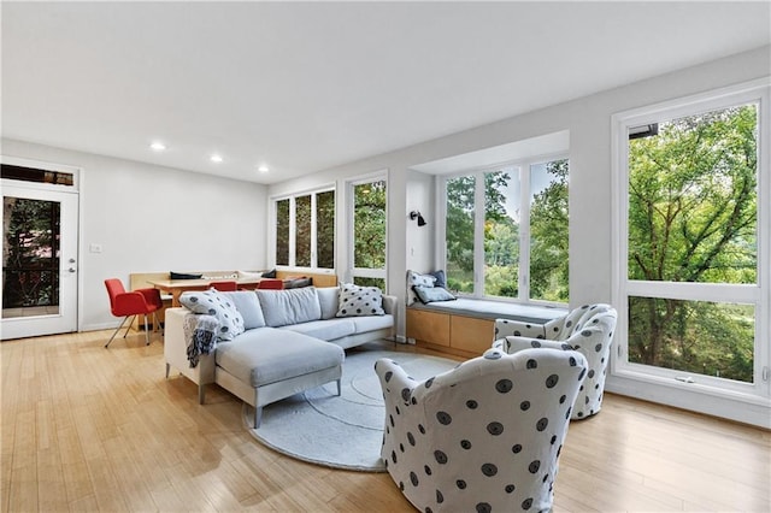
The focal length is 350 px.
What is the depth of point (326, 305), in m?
4.344
